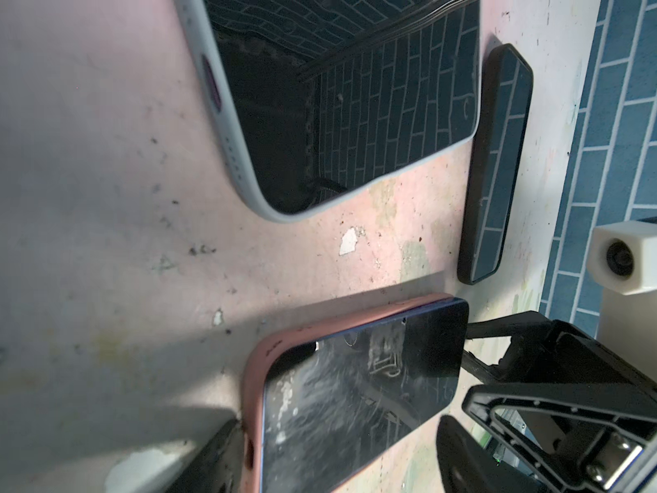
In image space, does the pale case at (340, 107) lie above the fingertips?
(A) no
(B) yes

B

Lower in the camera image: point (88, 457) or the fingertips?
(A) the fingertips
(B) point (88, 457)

B

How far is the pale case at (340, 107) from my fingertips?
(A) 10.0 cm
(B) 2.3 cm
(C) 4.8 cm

A

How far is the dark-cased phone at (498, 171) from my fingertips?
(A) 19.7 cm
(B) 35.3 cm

A

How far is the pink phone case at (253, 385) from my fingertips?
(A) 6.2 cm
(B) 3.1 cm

B

